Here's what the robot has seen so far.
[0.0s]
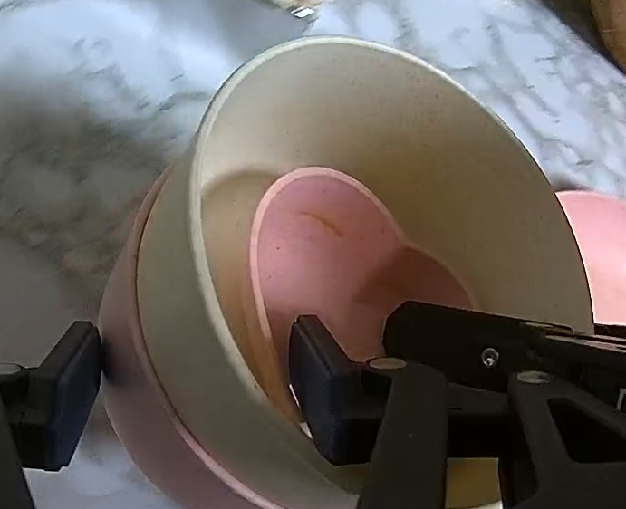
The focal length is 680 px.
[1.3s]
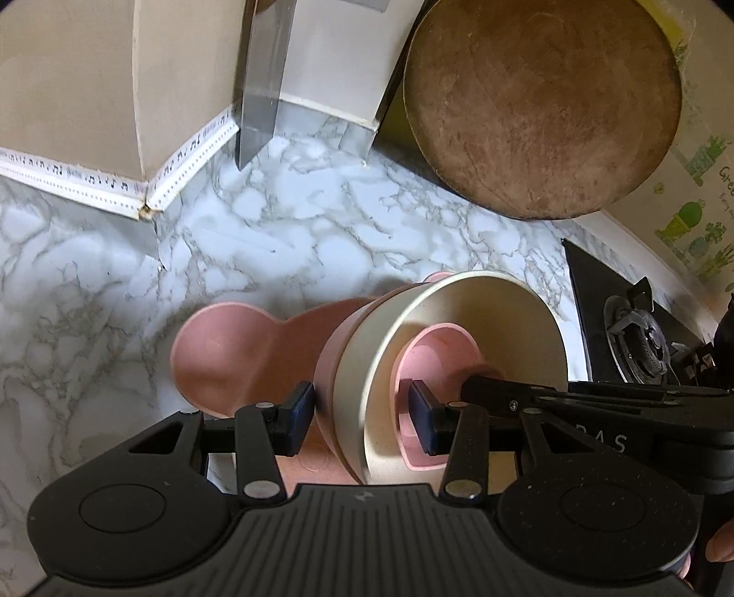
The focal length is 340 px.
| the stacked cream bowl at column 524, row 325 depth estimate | 15.3 cm |
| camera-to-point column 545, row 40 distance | 24.0 cm |
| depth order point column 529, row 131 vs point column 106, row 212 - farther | point column 529, row 131 |
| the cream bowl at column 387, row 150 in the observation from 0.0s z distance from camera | 17.2 cm |
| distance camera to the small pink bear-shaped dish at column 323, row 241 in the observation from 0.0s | 17.2 cm |
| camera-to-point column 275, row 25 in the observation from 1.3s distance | 24.7 cm |
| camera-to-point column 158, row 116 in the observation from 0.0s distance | 31.4 cm |
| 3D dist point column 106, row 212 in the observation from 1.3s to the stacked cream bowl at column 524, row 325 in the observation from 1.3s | 31.1 cm |
